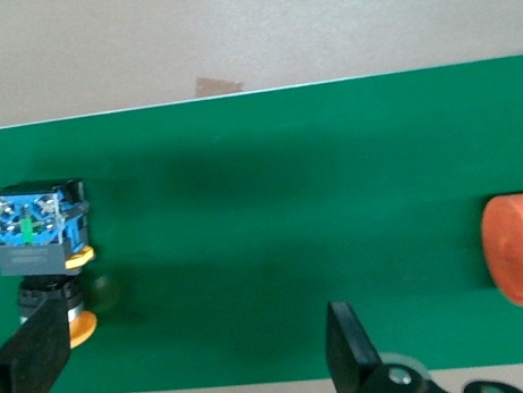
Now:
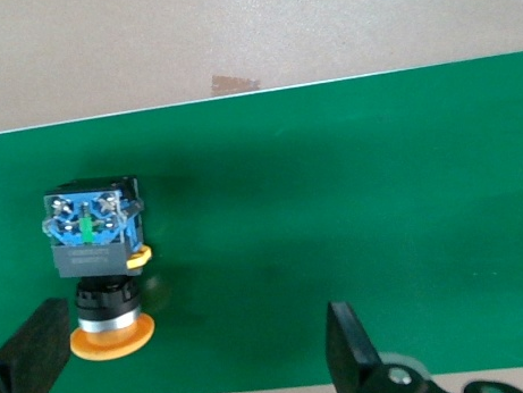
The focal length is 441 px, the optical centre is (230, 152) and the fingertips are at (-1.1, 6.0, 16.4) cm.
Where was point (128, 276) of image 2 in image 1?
[68, 276]
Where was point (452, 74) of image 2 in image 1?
[430, 79]
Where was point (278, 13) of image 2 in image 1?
[261, 17]
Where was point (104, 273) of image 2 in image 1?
[44, 272]
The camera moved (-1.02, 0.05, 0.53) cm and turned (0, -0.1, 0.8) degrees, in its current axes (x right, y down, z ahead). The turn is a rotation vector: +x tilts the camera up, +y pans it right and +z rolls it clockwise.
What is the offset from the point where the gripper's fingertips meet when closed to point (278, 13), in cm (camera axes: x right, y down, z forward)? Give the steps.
Match in image 1: (261, 17)
Lens distortion: small
Without the rotation = (261, 17) rotated by (0, 0.1, -0.8) degrees = (260, 17)
Shift in x = 260 - 278 = -18 px
Pixels from centre = 260 - 230 = 30 px
Depth = (focal length · move right - pixels from centre · move ahead) / shift = (441 · (-1.02) - 30 · 0.53) / (-18) = (-449.82 - 15.9) / (-18) = -465.72 / (-18) = 25.9 cm
Right of the camera = (x - centre x) · depth / focal length = (278 - 230) · 25.9 / 441 = 2.8 cm
Down from the camera = (y - centre y) · depth / focal length = (13 - 152) · 25.9 / 441 = -8.2 cm
From the fingertips = (right, down, depth) - fingertips = (2.8, -8.2, 25.9) - (-1.1, 6.0, 16.4) = (3.9, -14.2, 9.5) cm
Would closing now pinch that exact spot? no
